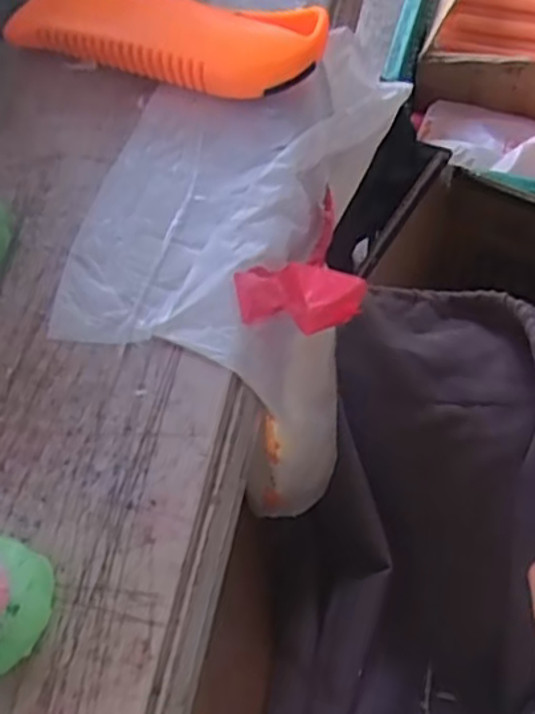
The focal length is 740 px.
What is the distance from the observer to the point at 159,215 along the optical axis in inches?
11.14

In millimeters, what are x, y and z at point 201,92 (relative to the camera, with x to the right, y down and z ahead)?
(-26, -105, 297)

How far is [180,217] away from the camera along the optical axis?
28.1cm

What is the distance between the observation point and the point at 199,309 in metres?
0.26

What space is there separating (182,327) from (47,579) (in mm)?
93

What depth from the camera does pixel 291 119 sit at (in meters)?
0.30

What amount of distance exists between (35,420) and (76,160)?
4.29 inches

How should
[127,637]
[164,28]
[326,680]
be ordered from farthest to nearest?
[326,680] > [164,28] > [127,637]

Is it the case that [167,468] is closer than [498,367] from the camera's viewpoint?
Yes

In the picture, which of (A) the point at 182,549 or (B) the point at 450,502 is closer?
(A) the point at 182,549

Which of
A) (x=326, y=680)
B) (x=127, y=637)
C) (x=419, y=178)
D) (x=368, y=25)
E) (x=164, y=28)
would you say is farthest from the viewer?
(x=368, y=25)

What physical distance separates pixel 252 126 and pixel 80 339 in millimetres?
108

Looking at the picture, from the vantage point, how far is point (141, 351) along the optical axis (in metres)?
0.26

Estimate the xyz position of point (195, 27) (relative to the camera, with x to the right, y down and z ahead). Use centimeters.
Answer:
(-2.8, -12.9, 29.6)

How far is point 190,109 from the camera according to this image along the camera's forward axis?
11.74 inches

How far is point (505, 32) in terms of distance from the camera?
3.558ft

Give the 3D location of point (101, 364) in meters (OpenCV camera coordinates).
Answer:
(-0.058, 0.003, 0.259)

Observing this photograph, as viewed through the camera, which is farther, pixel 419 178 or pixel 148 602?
pixel 419 178

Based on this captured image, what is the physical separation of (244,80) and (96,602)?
0.20 m

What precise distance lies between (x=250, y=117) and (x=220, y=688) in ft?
0.93

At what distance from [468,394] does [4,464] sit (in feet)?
0.85

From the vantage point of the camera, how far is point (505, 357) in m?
0.42

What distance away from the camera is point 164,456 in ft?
0.80
